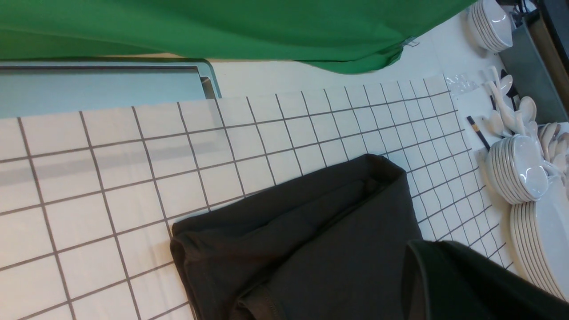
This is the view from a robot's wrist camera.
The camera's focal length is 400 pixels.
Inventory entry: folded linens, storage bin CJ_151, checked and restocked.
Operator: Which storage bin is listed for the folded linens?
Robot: The folded linens are listed in storage bin CJ_151.
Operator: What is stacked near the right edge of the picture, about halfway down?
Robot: It is a stack of white bowls or dishes.
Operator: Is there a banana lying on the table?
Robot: No, there is no banana on the table.
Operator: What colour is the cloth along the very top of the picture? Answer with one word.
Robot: Green
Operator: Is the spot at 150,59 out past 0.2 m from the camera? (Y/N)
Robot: Y.
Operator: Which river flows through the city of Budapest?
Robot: The Danube
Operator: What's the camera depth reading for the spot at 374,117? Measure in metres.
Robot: 0.634
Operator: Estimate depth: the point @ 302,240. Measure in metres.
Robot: 0.441
